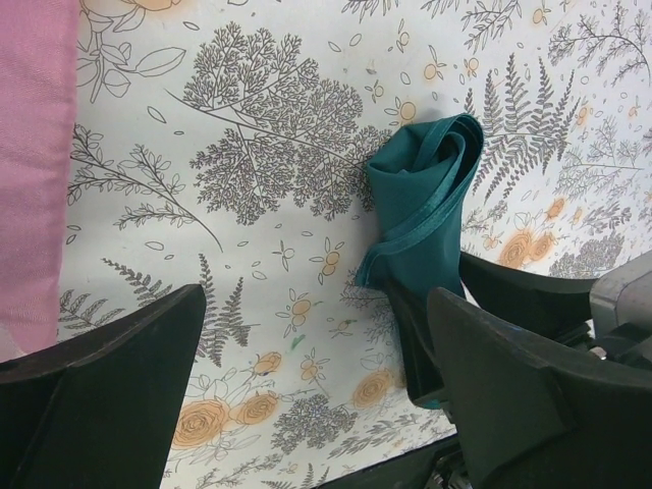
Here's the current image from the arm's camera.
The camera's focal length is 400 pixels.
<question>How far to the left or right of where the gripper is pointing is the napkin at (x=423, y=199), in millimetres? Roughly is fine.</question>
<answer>58 mm right</answer>
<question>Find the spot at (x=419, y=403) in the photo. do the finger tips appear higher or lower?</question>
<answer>higher</answer>
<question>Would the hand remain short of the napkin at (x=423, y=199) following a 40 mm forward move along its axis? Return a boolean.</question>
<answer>true</answer>
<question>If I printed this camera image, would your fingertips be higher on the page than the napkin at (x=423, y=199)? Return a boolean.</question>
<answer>false</answer>
